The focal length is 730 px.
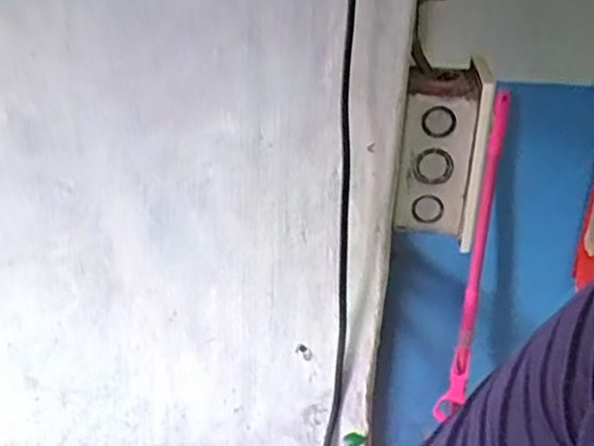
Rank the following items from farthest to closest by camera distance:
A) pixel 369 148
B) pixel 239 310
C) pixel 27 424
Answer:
1. pixel 27 424
2. pixel 239 310
3. pixel 369 148

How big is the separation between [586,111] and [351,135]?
47.58 inches

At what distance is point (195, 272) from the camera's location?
491 millimetres

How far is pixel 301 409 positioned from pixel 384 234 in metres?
0.151

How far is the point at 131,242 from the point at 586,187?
1.311 metres

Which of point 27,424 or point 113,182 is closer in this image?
point 113,182

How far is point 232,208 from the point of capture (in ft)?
1.540

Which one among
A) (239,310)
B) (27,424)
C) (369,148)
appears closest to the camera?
(369,148)

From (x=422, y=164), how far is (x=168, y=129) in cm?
16.5

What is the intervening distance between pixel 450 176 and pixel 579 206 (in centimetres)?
122.1

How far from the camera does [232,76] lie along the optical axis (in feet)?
1.393

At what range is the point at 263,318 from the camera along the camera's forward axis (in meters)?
0.497

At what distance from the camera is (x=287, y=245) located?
474mm

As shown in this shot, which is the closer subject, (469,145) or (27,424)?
(469,145)

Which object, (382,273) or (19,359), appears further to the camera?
(19,359)

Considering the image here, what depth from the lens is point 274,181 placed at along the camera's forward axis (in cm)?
45.7

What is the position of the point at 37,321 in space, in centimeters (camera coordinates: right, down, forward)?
(-18.6, 7.1, 52.3)

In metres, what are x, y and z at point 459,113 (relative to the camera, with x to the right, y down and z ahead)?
(0.101, -0.068, 0.456)

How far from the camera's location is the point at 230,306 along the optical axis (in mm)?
495

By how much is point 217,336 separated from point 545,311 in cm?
132.2

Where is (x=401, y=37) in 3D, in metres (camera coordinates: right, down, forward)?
(0.059, -0.104, 0.412)

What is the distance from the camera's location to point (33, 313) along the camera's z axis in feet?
1.705

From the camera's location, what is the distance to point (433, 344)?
5.118 feet
